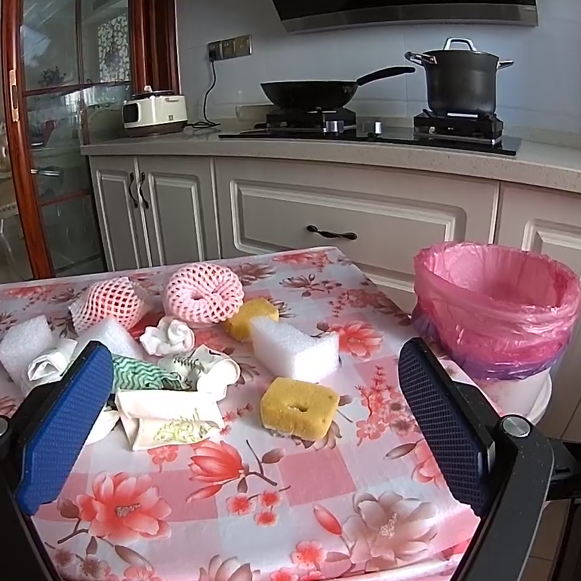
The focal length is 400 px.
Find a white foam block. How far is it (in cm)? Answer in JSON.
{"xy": [292, 354], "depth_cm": 39.7}
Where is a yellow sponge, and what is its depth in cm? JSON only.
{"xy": [299, 409], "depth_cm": 34.5}
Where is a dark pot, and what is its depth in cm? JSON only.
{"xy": [459, 75], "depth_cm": 79.8}
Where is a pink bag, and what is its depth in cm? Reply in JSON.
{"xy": [502, 308], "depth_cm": 37.6}
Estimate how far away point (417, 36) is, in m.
1.126
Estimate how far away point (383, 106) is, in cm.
129.8
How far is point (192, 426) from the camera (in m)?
0.336
